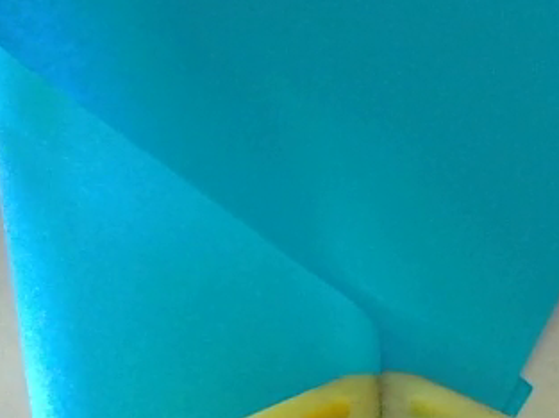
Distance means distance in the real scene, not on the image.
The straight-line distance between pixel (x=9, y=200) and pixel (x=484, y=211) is 7.8 centimeters.
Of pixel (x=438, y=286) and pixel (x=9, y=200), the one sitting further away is pixel (x=9, y=200).
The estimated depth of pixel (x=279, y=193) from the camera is 10.4 centimeters.
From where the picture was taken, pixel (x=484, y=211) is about 9.3 centimeters away.
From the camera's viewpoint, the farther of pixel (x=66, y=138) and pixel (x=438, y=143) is pixel (x=66, y=138).
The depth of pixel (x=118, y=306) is 11.3 centimeters.
